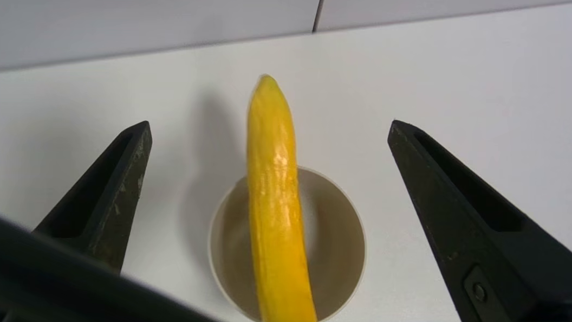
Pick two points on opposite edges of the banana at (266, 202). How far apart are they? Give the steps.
Real size: about 3.5 cm
Edges: (248, 205), (300, 199)
Size in pixels = sqrt((300 - 248)^2 + (205 - 199)^2) = 52 px
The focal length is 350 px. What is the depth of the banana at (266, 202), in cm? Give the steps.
Depth = focal length * real size / size in pixels = 350 * 3.5 / 52 = 23.6 cm
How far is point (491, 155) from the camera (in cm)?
32.1
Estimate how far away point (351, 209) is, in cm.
26.2
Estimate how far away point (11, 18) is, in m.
0.311
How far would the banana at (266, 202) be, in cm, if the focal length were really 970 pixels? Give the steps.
Depth = focal length * real size / size in pixels = 970 * 3.5 / 52 = 65.3 cm
